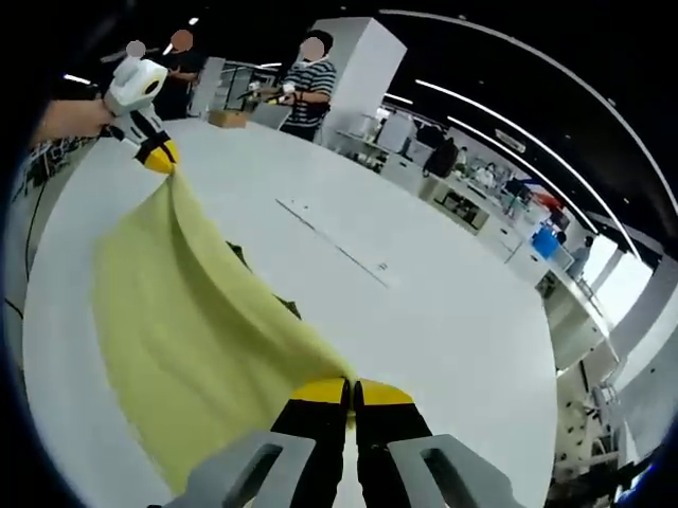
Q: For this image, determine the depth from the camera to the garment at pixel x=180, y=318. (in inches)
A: 6.0 inches.
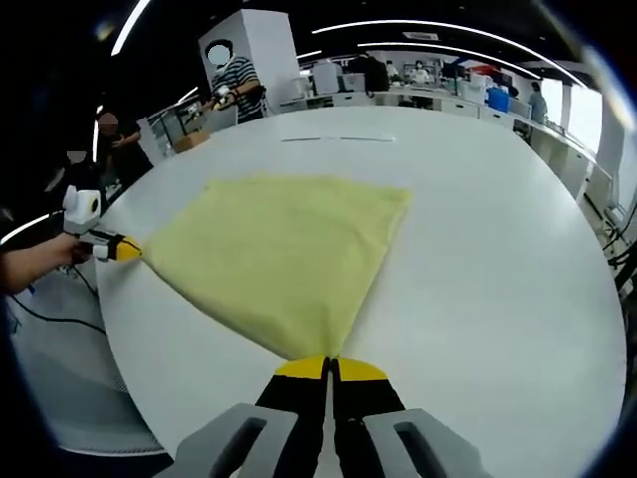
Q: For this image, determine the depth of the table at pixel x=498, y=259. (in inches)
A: 5.6 inches.
